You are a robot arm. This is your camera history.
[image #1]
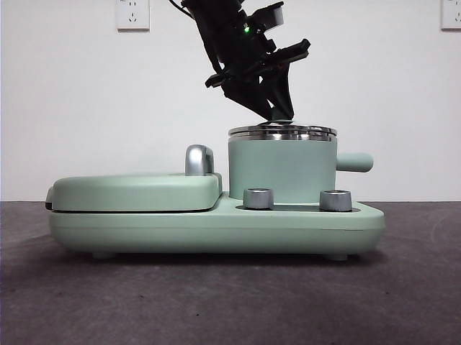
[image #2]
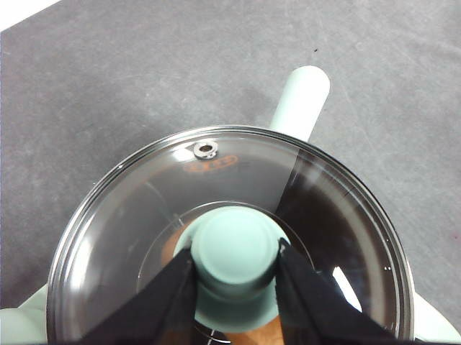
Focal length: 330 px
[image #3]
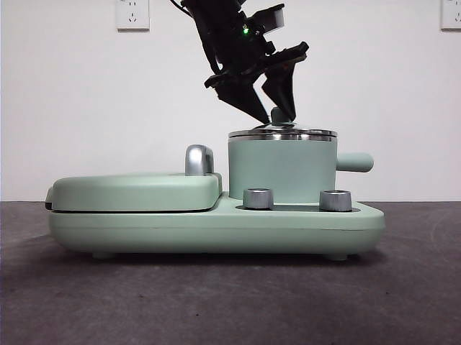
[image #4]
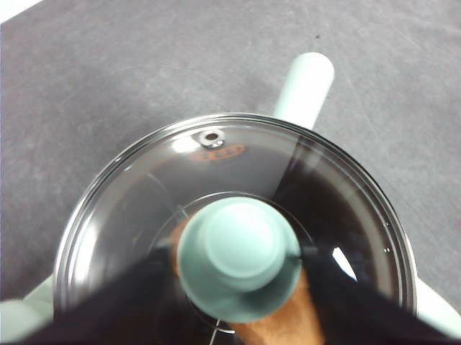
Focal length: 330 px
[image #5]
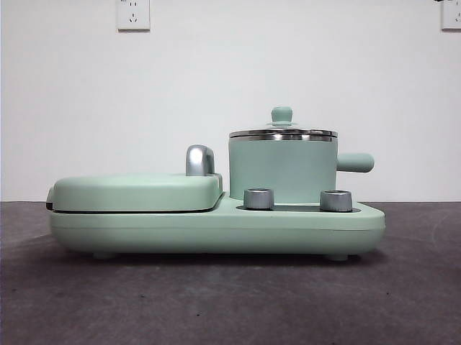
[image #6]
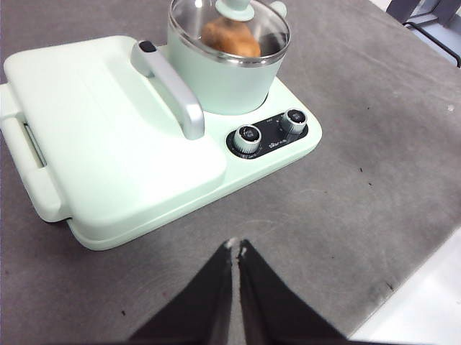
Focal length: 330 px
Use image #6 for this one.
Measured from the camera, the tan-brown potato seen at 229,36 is 40.6 cm away.
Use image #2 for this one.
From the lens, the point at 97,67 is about 37.9 cm away.
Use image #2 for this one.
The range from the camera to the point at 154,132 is 34.6 cm.
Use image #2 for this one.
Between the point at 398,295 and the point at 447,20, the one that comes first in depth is the point at 398,295.
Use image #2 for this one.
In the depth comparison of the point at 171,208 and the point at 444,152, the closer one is the point at 171,208.
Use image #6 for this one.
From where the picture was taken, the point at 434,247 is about 46.7 cm away.
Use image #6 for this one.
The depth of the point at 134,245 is 37.1 cm.
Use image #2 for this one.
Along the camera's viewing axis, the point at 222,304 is 11.1 cm out.
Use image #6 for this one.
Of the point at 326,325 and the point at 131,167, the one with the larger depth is the point at 131,167.
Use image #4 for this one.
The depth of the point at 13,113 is 34.2 cm.
